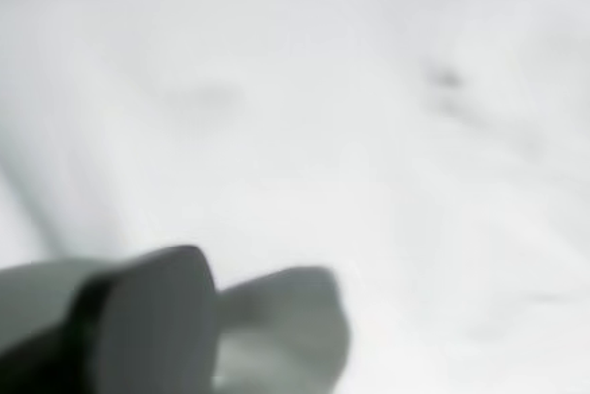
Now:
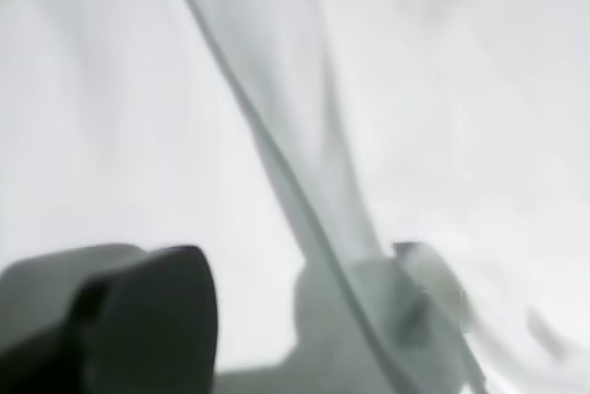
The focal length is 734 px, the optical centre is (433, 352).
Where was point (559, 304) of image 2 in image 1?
[366, 385]
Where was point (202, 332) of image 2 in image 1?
on the gripper
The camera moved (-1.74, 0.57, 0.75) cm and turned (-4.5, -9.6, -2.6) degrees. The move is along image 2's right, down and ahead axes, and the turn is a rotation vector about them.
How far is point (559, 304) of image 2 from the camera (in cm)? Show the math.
Same point in image 1: (366, 385)
Lens distortion: small
With the camera's turn undone = (366, 385) rotated by (4.5, 9.6, 2.6) degrees = (489, 327)
Parallax in x = 489 - 559 = -70 px
Pixels from centre = 489 - 433 = 56 px
Depth = (focal length * move right - pixels from centre * move ahead) / parallax = (734 * (-1.74) - 56 * 0.75) / (-70) = (-1277.16 - 42) / (-70) = -1319.16 / (-70) = 18.8 cm
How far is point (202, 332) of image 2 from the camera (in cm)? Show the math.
Same point in image 1: it moves with the camera, so can't triangulate
Depth ~ 10.5 cm
